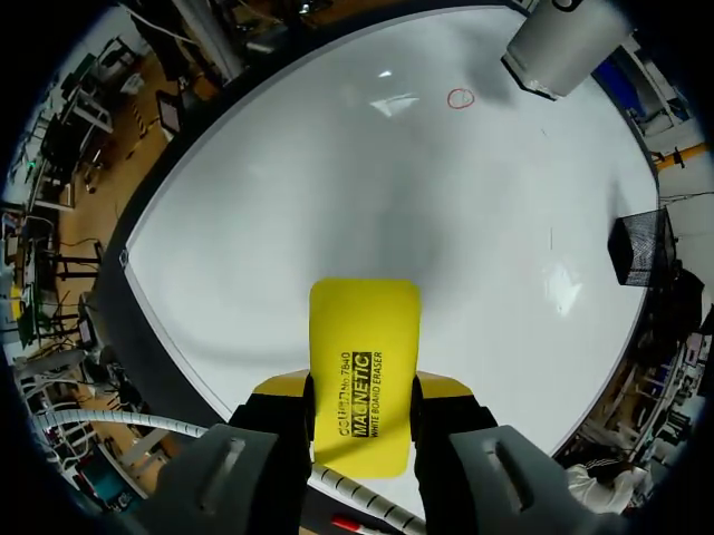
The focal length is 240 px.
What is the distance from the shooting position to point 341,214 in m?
0.170

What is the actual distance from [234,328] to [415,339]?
0.491 feet

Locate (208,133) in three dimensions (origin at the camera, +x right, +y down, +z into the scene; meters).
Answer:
(-0.157, -0.141, 0.169)

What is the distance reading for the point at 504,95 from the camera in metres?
0.170

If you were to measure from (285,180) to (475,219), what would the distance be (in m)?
0.155

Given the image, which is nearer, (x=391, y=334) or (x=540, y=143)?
(x=391, y=334)

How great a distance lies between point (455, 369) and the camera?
0.560ft

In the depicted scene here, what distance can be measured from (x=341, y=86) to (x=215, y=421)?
0.353 meters

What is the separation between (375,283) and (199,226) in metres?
0.173

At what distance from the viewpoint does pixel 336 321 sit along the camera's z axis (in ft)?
0.296

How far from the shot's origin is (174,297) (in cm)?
16.9

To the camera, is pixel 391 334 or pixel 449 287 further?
pixel 449 287

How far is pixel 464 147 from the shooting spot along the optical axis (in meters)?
0.170

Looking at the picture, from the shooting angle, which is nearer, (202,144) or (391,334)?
(391,334)

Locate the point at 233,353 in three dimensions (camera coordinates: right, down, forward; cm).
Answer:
(-10.9, 6.9, 17.0)

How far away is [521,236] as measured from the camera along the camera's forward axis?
0.560 feet

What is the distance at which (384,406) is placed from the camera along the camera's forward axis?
8.5cm

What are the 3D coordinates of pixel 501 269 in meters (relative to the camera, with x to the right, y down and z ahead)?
(0.115, -0.003, 0.171)

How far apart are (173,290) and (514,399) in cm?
34.5

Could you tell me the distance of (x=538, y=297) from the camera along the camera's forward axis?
17.1cm

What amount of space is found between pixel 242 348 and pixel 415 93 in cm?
27.5
